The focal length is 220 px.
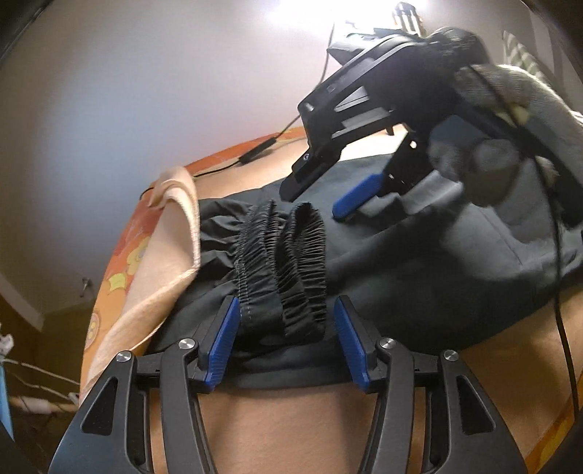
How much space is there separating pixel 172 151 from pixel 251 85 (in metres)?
0.236

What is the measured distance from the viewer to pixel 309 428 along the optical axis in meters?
0.096

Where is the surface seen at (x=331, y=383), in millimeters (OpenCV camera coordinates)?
(25, 81, 111)

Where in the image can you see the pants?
[418, 263]

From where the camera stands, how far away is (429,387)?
0.206 feet

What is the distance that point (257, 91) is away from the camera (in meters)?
0.391

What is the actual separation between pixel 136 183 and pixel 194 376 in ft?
1.915

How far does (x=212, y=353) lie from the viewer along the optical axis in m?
0.073

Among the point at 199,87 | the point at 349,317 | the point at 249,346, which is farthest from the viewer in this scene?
the point at 199,87

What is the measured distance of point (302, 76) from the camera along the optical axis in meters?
0.378

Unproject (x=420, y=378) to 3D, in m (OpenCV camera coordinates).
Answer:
(0.051, 0.052, 0.063)

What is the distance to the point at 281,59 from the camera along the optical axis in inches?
13.63

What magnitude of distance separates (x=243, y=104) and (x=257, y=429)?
1.692 feet

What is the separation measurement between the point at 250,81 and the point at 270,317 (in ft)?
1.495

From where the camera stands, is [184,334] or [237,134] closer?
[184,334]

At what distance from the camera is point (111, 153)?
1.315ft

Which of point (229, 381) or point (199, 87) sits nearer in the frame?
point (229, 381)

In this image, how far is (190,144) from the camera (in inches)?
17.57
